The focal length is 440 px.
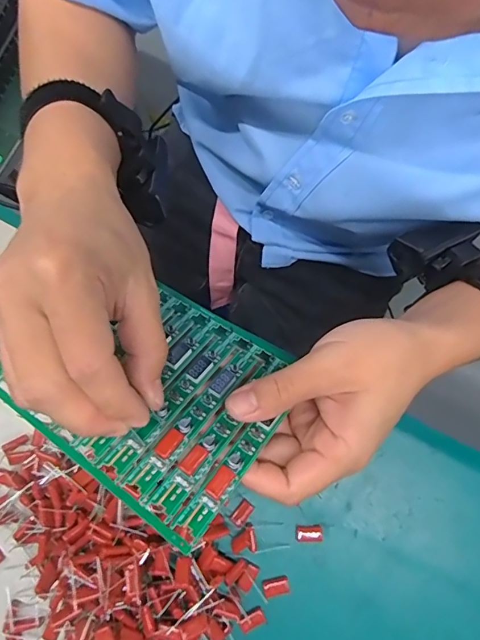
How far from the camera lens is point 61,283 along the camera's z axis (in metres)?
0.183

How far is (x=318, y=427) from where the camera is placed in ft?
0.808

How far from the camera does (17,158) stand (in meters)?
0.630

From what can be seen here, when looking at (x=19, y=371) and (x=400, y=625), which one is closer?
(x=19, y=371)

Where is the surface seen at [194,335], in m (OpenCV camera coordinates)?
(-0.029, 0.010, 0.285)

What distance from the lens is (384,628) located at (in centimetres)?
27.6

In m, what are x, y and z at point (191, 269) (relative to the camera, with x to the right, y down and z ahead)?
(-0.059, -0.062, 0.543)

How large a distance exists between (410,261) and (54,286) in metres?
0.240

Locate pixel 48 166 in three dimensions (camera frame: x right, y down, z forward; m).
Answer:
(-0.108, -0.087, 0.251)

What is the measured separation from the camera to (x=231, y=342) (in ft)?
0.922

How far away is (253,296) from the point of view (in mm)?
564

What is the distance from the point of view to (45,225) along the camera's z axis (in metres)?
0.203

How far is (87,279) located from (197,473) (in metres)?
0.112

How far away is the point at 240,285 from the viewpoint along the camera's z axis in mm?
568

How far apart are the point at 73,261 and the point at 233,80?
0.682ft

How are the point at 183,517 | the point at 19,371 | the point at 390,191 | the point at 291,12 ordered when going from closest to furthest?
the point at 19,371, the point at 183,517, the point at 291,12, the point at 390,191

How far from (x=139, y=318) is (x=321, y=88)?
0.634ft

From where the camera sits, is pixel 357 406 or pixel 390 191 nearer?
pixel 357 406

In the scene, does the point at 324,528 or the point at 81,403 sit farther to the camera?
the point at 324,528

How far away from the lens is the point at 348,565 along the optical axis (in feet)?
0.926

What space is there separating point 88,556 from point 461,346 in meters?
0.247

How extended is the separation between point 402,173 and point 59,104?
0.228 meters

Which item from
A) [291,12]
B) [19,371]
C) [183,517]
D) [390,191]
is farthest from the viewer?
[390,191]
